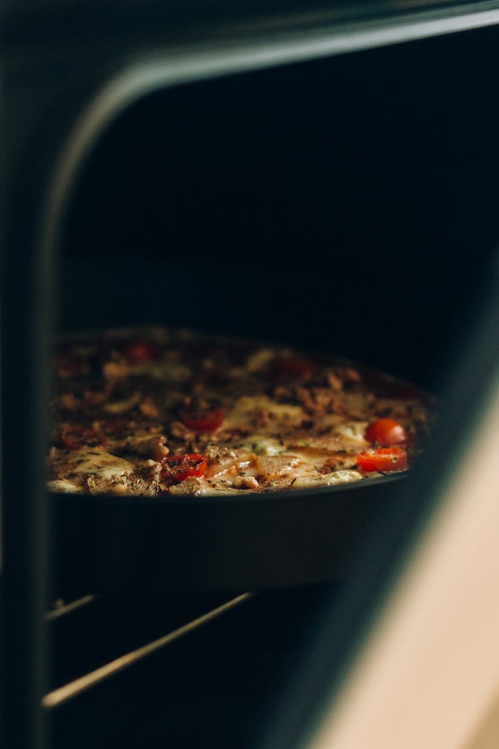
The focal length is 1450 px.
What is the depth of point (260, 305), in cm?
122.9
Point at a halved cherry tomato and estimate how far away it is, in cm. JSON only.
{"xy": [382, 460], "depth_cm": 90.8}
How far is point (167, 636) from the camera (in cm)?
91.8
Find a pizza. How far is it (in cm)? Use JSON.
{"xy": [221, 417], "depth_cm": 99.0}
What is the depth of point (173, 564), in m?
0.716
